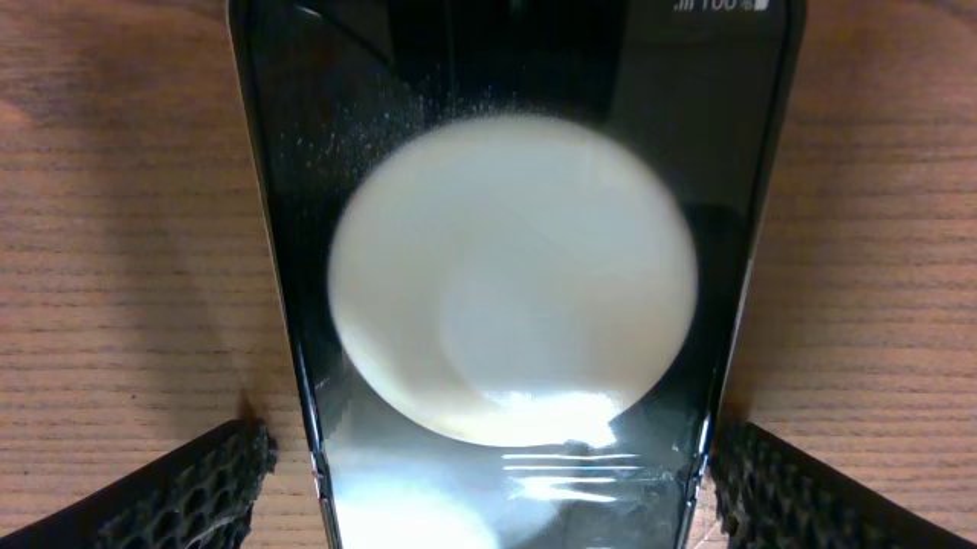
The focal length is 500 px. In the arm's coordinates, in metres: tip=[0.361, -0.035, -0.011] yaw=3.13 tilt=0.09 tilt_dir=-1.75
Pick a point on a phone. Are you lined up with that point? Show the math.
Phone: pixel (660, 70)
Going straight down, the gripper lands at: (487, 450)
Offset right in the image ≈ 0.024 m
Offset up in the image ≈ 0.068 m
Image right, in the arm's axes = (cos(yaw), sin(yaw)) = (cos(3.13), sin(3.13)) = (-1.000, 0.012)
Image up, in the arm's axes = (-sin(yaw), cos(yaw)) = (-0.012, -1.000)
Move = offset right × image right + offset up × image up = 0.024 × (-1.000, 0.012) + 0.068 × (-0.012, -1.000) = (-0.025, -0.068) m
Target = tip + move = (0.361, -0.035) + (-0.025, -0.068) = (0.336, -0.103) m
Length of the move = √((-0.025)² + (-0.068)²) = 0.072 m
Lined up (within 0.02 m)? 0.072 ≥ 0.02, so no
